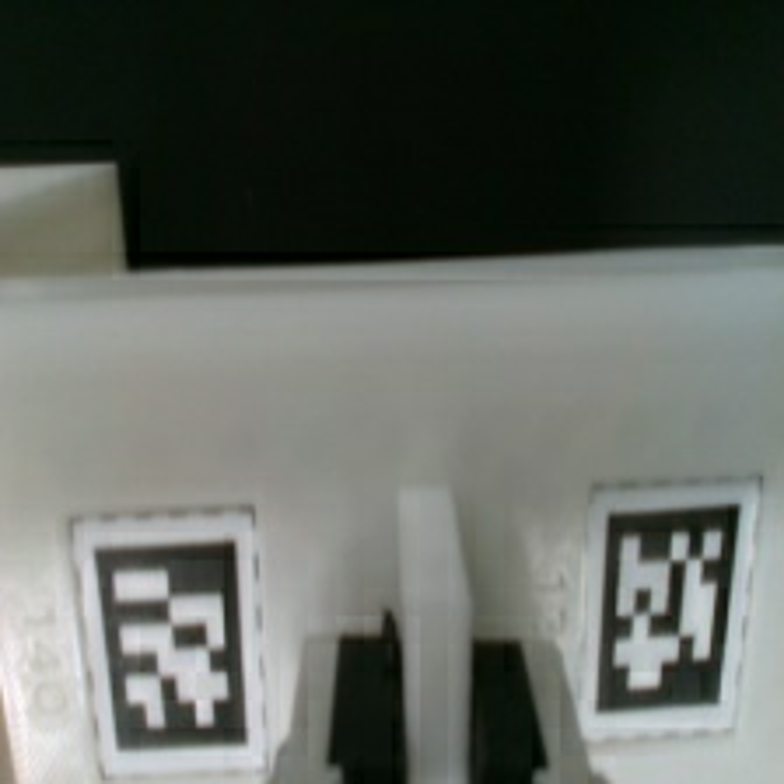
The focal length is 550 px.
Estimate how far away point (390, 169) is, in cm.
12.8
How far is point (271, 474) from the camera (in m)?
0.08
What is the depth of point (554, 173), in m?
0.13
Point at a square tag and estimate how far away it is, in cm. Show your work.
Position in the image: (169, 603)
Edges: (90, 647), (258, 639)
Apparent size = √((258 − 90)² + (647 − 639)²) = 168 px
True size ≈ 2.5 cm
Depth = focal length × true size ÷ apparent size = 550 × 2.5 ÷ 168 = 8.2 cm
